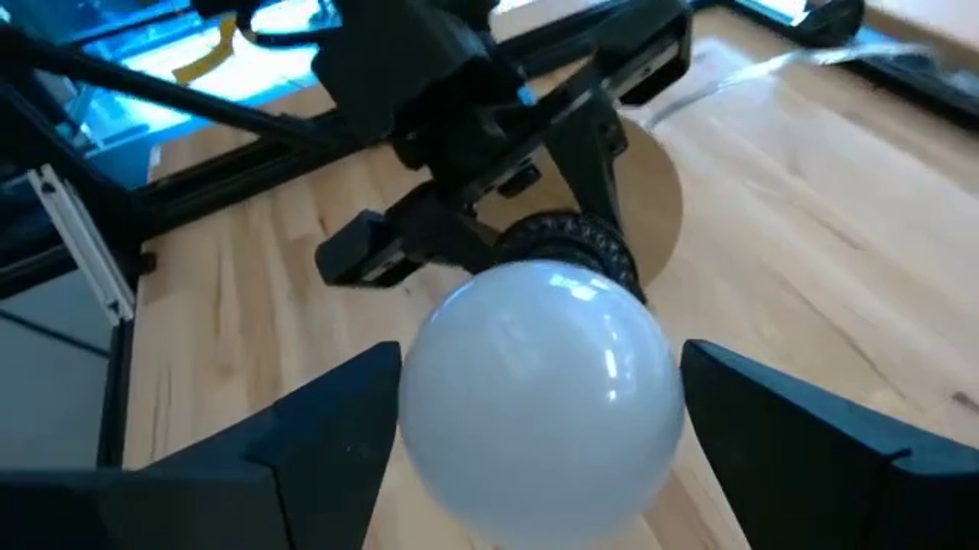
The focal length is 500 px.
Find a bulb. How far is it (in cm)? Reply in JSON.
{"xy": [542, 396], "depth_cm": 8.4}
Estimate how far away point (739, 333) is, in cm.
33.9
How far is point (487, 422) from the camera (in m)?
0.09
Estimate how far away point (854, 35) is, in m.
0.52
